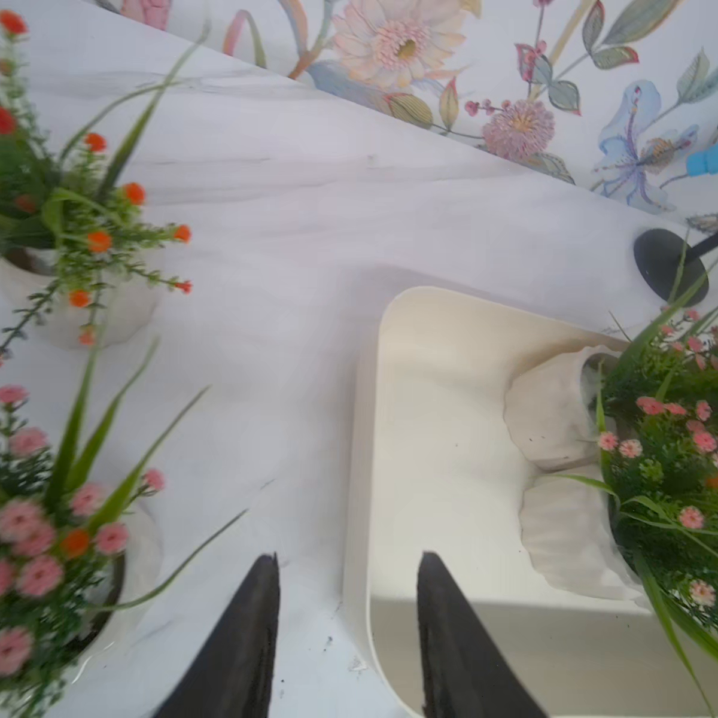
Input: how far left or right do the fingers have to go to be in line with the boxed pots near column 559, row 410
No need to be exact. Write numbers in words.
Output: one hundred sixty-seven millimetres to the right
Input: how far left or right do the fingers have to go to be in line with the box near column 435, row 385
No need to be exact. Write numbers in words.
Output: seventy-seven millimetres to the right
Input: Moving forward 100 millimetres along where it's aimed, does the hand stay short of the boxed pots near column 559, row 410?
Output: yep
Input: Forward gap along the gripper's axis between gripper tips and the box near column 435, row 385? No need to be exact. Write numbers in words.
Output: two hundred fifty-three millimetres
